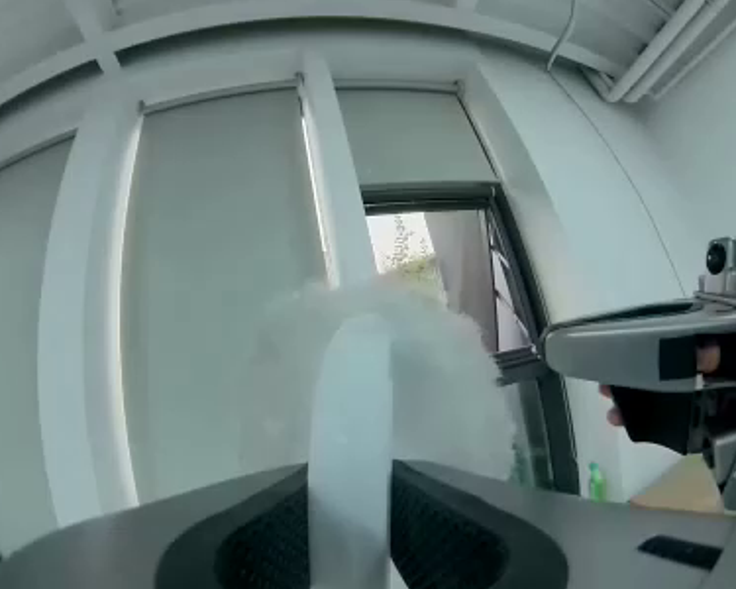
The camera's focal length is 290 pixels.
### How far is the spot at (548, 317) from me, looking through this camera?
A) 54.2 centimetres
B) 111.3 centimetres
B

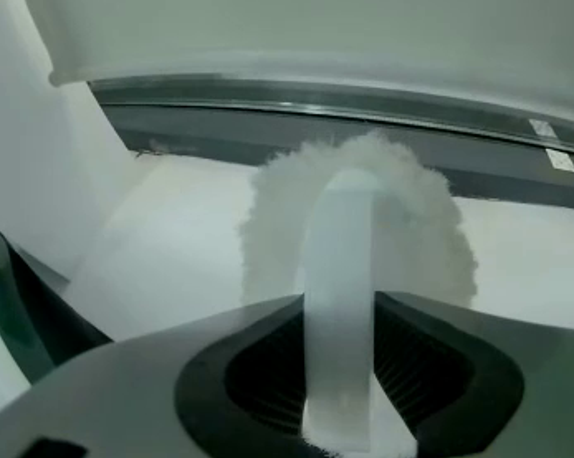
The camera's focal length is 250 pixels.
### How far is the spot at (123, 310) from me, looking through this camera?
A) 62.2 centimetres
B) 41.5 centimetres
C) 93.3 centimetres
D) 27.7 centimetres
D

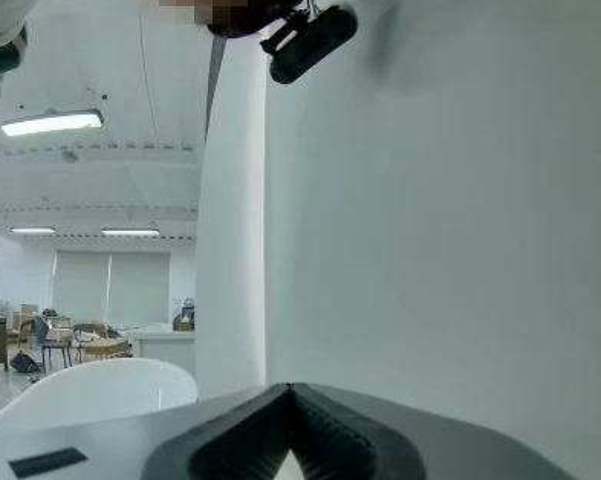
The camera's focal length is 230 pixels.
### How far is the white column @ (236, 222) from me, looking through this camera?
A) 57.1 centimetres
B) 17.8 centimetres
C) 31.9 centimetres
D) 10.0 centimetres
A

